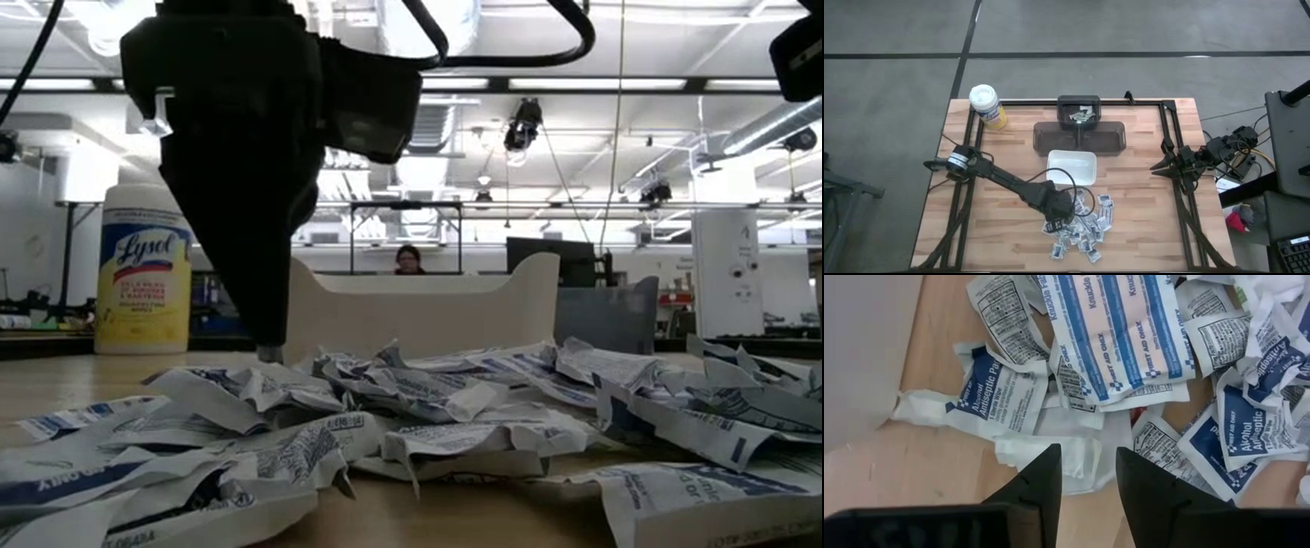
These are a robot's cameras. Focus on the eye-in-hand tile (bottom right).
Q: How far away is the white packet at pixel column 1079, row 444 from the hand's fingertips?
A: Something like 19 millimeters.
